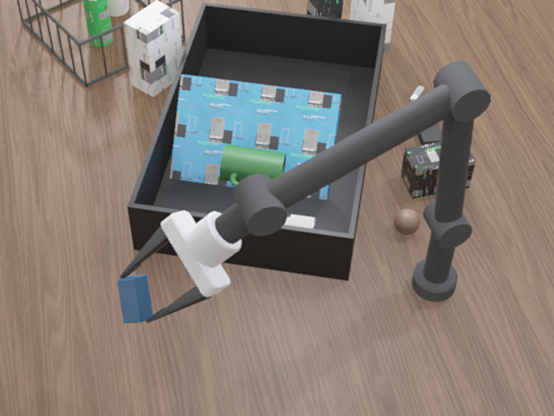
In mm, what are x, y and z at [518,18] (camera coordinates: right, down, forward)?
(565, -442, 2286)

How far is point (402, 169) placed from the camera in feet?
6.309

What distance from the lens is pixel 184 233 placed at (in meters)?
1.429

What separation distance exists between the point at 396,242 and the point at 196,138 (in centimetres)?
42.6

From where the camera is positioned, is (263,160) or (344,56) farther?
(344,56)

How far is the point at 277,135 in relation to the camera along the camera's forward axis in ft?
6.053

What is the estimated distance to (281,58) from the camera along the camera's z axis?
217.3 centimetres

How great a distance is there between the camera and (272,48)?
2.161m

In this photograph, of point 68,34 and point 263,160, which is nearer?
point 263,160

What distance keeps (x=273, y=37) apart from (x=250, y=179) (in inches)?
32.71

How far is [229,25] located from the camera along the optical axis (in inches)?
84.03

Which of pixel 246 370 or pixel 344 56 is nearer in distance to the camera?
pixel 246 370

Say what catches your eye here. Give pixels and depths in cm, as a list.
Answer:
- block [135,299]: 148.6 cm
- box [248,125]: 184.9 cm

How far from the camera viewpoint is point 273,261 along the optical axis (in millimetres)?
1762

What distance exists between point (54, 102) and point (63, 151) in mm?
149

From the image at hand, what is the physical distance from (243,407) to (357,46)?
2.900 feet

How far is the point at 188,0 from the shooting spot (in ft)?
7.589

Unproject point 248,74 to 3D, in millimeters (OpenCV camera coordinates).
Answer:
(-61, -292, 2136)
